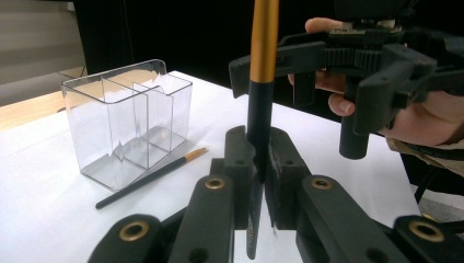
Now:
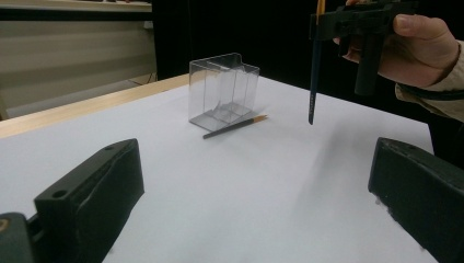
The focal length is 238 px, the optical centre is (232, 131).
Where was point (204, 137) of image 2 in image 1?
[97, 206]
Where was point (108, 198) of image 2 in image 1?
on the gripper
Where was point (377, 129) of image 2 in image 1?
hidden
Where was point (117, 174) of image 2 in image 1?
on the gripper
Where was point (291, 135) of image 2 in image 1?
hidden
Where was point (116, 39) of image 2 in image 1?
[27, 23]
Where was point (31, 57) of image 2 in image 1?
out of view
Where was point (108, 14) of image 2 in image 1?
out of view
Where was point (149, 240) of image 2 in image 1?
out of view
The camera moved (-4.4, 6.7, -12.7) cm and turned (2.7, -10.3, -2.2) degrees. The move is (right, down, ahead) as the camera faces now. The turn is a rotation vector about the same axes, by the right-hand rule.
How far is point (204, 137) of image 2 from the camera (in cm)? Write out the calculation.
In image 1: (97, 206)
Lens distortion: small
Corrected for the turn = (97, 206) rotated by (-2.7, 10.3, 2.2) degrees = (145, 208)
Parallax in y = 208 - 137 = 71 px
Pixels from centre = 208 - 131 = 77 px
Depth = (focal length · move down - pixels from centre · move ahead) / parallax = (238 · 6.7 - 77 · (-12.7)) / 71 = (1594.6 - (-977.9)) / 71 = 2572.5 / 71 = 36.2 cm
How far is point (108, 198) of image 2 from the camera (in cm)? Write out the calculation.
In image 1: it moves with the camera, so can't triangulate
Depth by eye ≈ 6.7 cm
